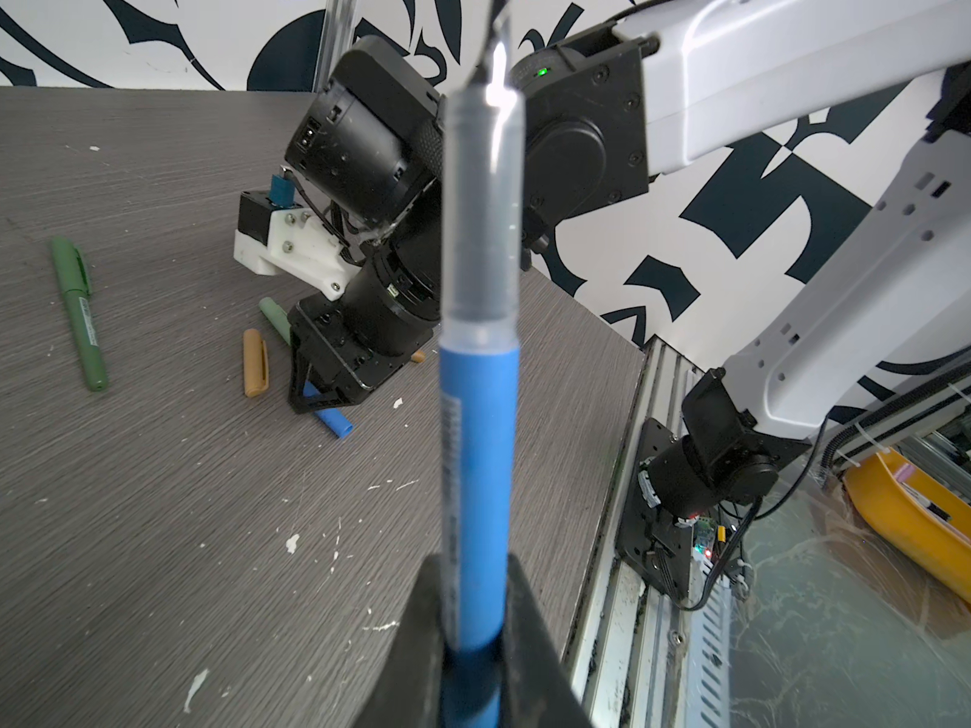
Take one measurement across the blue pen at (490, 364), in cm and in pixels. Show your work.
Physical size ≈ 1.1 cm
Endpoints: (440, 363), (518, 365)
Apparent size = √((518 - 440)² + (365 - 363)²) = 78 px
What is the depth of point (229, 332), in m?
0.34
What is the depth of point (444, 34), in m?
0.65
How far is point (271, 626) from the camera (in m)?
0.23
